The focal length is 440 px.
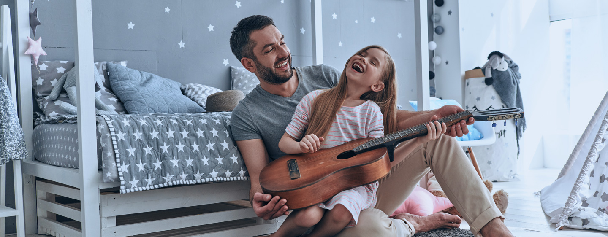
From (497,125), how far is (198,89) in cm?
242

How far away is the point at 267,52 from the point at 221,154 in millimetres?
400

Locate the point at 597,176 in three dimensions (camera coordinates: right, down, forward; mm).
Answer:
(1325, 264, 1989)

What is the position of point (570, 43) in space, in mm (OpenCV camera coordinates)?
(2293, -645, 3785)

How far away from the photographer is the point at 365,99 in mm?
1487

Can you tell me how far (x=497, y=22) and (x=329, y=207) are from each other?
3.20 m

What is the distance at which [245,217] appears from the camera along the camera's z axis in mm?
1663

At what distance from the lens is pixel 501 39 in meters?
3.83

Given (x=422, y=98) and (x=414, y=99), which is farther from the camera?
(x=414, y=99)

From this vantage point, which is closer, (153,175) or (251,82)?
(153,175)

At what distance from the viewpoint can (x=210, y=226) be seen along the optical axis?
1.81 m

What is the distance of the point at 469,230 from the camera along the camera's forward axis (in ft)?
5.61

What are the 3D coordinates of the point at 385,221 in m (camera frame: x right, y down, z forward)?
(0.25, 0.32, 1.36)

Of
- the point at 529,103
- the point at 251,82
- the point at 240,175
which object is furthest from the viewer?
the point at 529,103

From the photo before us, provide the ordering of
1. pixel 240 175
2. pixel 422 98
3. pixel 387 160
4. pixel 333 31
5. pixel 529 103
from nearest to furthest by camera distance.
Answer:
pixel 387 160 < pixel 240 175 < pixel 422 98 < pixel 333 31 < pixel 529 103

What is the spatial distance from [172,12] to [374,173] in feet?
6.10

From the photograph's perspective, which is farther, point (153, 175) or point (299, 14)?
point (299, 14)

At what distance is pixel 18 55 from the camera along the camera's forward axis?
6.73 feet

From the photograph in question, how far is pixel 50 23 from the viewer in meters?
2.23

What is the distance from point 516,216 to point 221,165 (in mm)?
1490

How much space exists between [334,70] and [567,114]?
9.84ft

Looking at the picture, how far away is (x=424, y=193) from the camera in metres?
2.00

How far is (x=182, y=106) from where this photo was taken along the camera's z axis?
2316mm
